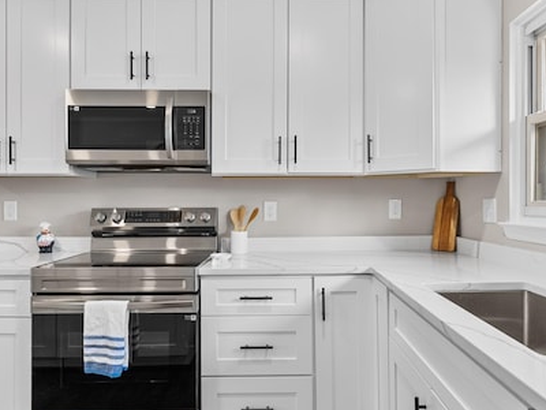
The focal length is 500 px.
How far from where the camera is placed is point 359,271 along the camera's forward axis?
2.27 meters

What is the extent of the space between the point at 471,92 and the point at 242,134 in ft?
3.79

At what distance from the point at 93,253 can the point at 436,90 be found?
2.00 metres

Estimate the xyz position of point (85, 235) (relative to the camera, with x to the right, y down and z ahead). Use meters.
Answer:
(-1.09, 0.18, 2.96)

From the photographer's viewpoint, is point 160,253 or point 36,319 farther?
point 160,253

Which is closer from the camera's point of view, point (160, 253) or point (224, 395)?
point (224, 395)

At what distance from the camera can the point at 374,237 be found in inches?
116

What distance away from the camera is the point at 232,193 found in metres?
2.96

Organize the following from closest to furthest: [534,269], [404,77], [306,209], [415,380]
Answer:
[415,380] → [534,269] → [404,77] → [306,209]

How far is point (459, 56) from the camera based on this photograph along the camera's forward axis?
238 centimetres

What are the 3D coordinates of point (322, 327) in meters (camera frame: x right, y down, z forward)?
(0.23, 0.56, 2.29)

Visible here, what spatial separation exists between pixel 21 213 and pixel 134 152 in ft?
3.01

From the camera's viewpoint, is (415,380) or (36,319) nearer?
(415,380)

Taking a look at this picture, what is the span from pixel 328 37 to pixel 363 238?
1.14 m

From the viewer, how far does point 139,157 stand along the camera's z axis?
2599mm

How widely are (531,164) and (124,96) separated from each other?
6.53 ft

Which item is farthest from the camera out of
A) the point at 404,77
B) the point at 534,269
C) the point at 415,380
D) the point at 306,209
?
the point at 306,209

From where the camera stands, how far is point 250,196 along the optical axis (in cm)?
297

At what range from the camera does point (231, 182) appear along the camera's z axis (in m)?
2.97

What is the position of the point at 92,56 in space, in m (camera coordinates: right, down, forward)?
(-0.94, -0.77, 2.65)

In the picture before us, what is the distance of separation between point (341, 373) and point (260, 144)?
1.21 metres

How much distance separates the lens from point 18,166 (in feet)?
8.76

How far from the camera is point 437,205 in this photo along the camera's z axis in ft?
9.56
